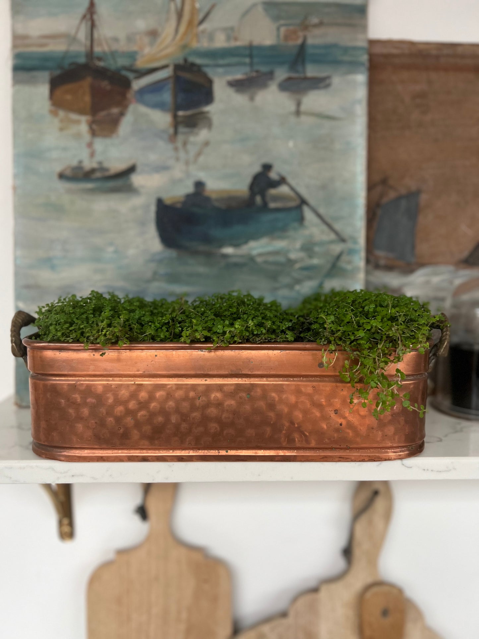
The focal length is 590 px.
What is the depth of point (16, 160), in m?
0.678
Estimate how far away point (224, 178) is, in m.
0.690
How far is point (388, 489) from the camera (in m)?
0.694
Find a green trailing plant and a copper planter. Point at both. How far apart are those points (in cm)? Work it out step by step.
Green trailing plant: pixel (264, 323), depth ≈ 53.9 cm
Copper planter: pixel (211, 406), depth ≈ 53.3 cm
Gap across the image ≈ 8.9 cm
Depth gap = 53.9 − 53.3 = 0.6 cm
Distance = √(gap across the image² + depth gap²) = √(8.9² + 0.6²) = 8.9 cm
